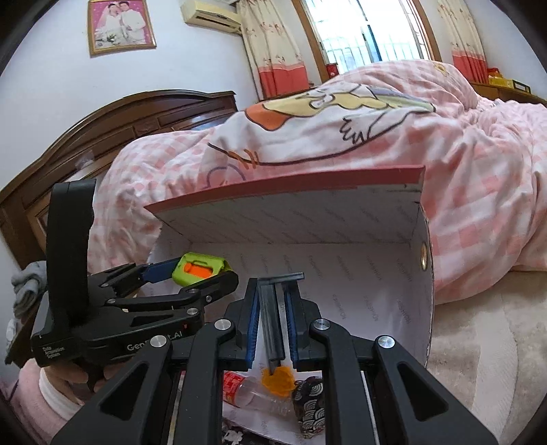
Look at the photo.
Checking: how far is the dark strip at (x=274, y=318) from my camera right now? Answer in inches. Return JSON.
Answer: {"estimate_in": 3.9}
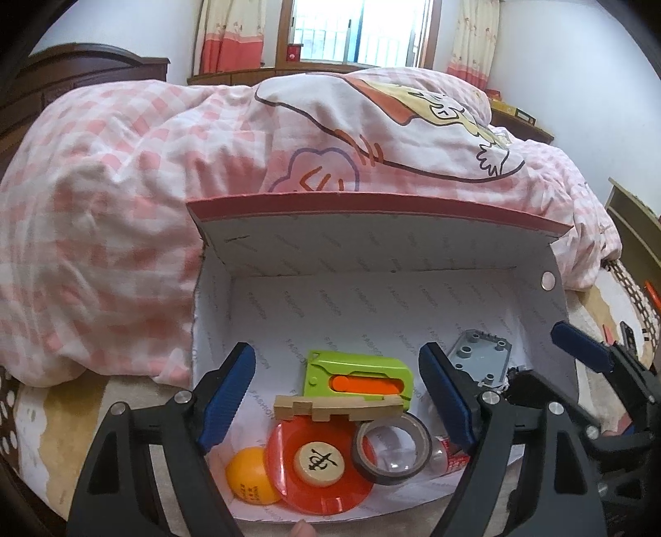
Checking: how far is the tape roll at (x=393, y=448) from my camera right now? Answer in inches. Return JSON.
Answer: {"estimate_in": 5.7}
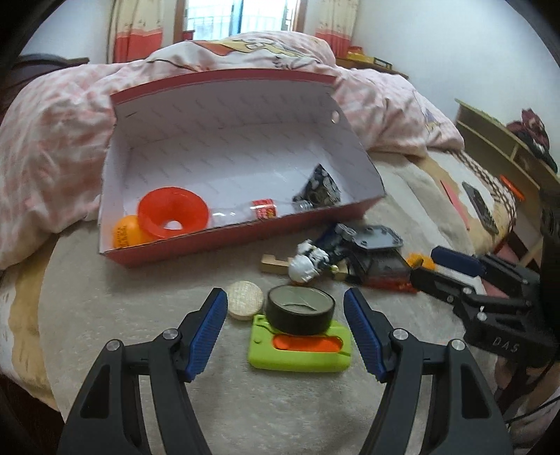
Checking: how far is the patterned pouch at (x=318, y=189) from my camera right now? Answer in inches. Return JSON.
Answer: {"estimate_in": 8.2}
